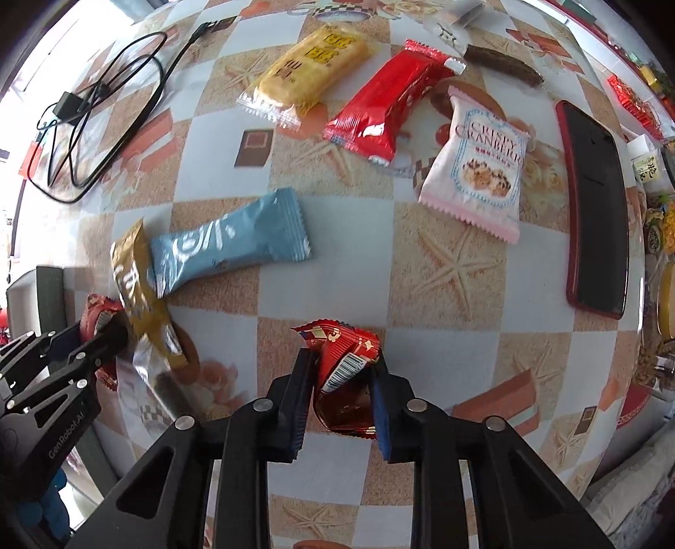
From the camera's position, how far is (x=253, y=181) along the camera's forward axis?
14.1cm

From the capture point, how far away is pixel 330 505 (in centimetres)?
14.5

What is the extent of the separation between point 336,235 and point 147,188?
0.15m

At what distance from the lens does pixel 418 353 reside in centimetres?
13.9

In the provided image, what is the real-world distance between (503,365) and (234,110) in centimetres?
24.8

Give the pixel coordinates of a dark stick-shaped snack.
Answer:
(502, 62)

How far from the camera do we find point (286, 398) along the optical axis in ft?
0.27

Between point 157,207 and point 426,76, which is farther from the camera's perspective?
point 157,207

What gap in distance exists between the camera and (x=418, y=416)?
69mm

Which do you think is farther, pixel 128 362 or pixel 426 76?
pixel 128 362

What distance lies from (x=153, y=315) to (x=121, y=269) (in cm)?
4.0

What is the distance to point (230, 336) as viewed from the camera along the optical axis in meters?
0.14

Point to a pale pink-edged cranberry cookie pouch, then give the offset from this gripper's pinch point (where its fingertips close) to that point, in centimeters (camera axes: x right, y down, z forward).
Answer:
(481, 169), offset (7.9, -10.4, -0.7)

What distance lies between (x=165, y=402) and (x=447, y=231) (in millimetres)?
203

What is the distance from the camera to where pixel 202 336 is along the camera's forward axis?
5.74 inches

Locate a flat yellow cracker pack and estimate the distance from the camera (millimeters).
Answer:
(308, 72), 121 millimeters

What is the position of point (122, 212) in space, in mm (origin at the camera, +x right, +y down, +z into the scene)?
(-174, -61, 148)

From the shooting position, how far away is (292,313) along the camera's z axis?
0.466 ft

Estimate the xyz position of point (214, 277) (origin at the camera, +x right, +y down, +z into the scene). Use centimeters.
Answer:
(-7.6, -0.7, 14.4)

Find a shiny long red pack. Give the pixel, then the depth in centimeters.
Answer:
(387, 105), 11.5 centimeters

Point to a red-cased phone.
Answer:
[594,210]
